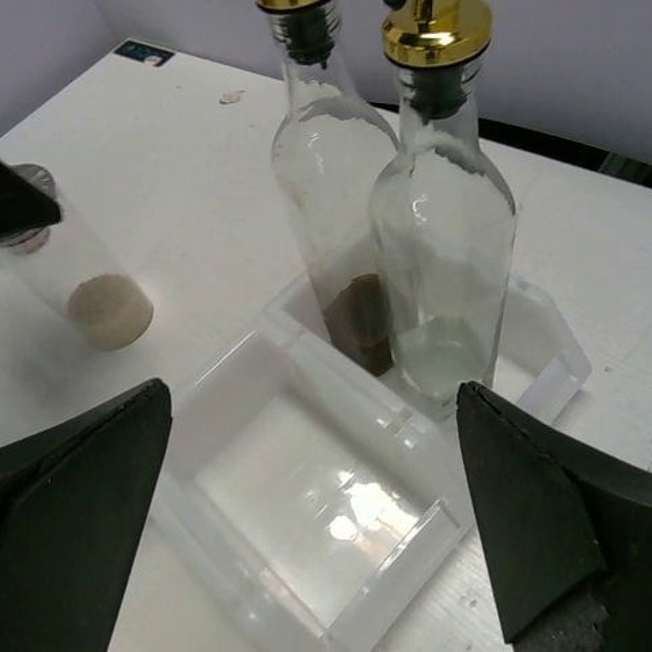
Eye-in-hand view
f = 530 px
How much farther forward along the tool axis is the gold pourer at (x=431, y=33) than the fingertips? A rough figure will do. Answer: 10 centimetres
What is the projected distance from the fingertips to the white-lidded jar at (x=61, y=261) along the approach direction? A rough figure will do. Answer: 20 centimetres
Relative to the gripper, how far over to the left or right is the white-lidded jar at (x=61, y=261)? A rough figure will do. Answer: 20 centimetres to the left
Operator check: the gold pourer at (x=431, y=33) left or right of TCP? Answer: right
